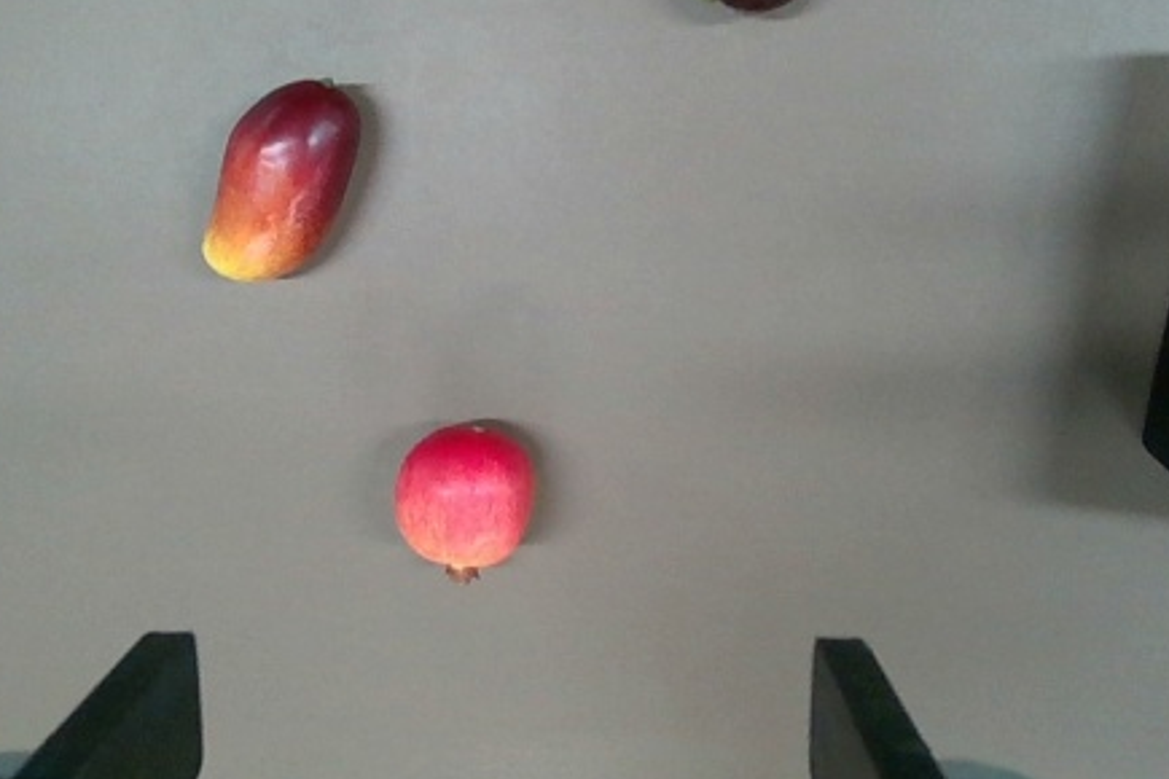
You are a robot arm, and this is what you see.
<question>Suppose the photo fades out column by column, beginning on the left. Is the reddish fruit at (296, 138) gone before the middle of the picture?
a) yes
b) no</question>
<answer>a</answer>
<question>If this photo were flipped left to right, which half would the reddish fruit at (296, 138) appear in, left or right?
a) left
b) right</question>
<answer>b</answer>
